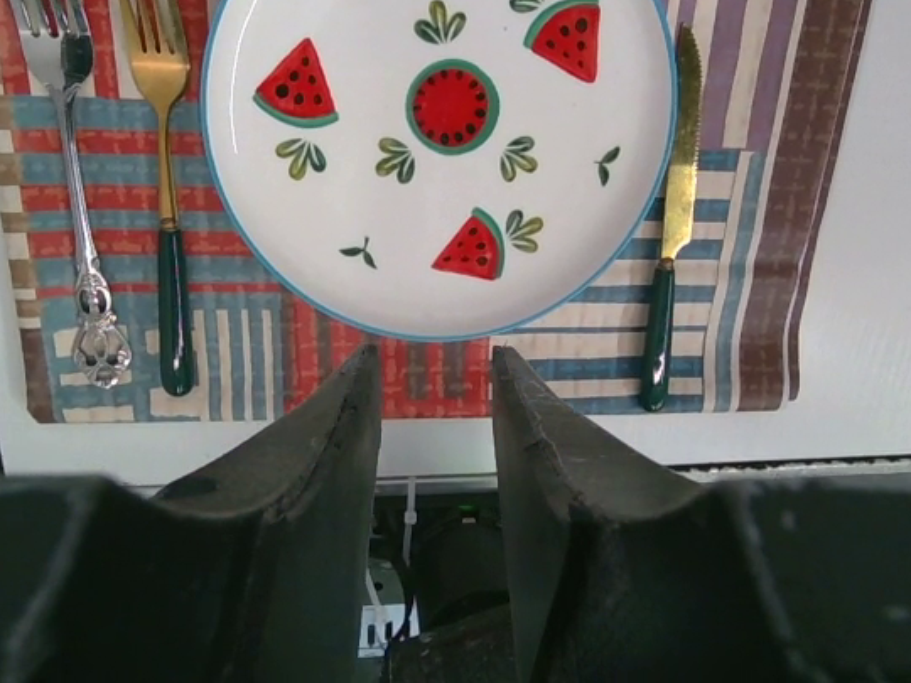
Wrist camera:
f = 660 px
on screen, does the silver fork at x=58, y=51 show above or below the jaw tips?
The silver fork at x=58, y=51 appears above the jaw tips in the camera image.
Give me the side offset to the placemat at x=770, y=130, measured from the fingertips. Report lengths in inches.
6.6 in to the right, roughly.
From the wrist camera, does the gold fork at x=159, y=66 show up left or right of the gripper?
Left, judging by the image.
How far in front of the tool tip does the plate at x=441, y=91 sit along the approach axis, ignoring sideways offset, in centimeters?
Roughly 17.1 cm ahead of the tips.
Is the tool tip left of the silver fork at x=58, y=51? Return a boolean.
False
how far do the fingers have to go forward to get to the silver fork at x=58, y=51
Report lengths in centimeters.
The silver fork at x=58, y=51 is 16.5 cm ahead.
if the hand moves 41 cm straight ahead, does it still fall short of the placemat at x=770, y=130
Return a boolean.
False
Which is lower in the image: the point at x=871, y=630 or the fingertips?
In the image, the point at x=871, y=630 appears lower than the fingertips.
